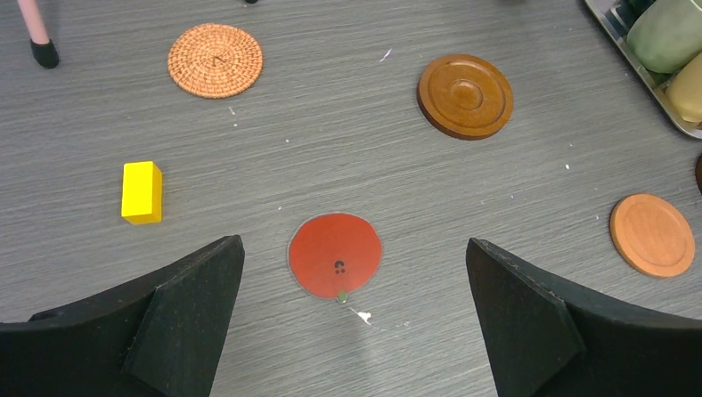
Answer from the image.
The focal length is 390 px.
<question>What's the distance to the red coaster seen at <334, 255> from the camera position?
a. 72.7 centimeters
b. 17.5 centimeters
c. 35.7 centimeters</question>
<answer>c</answer>
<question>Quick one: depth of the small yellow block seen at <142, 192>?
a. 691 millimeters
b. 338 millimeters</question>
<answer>b</answer>
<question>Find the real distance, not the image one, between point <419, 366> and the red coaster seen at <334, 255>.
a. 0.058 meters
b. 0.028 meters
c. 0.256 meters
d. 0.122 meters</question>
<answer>d</answer>
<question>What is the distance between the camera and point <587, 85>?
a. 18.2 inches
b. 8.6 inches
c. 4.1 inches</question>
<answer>a</answer>
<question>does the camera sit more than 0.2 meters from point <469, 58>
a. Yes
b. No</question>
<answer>a</answer>
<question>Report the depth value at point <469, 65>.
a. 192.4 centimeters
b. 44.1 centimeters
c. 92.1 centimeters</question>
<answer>b</answer>
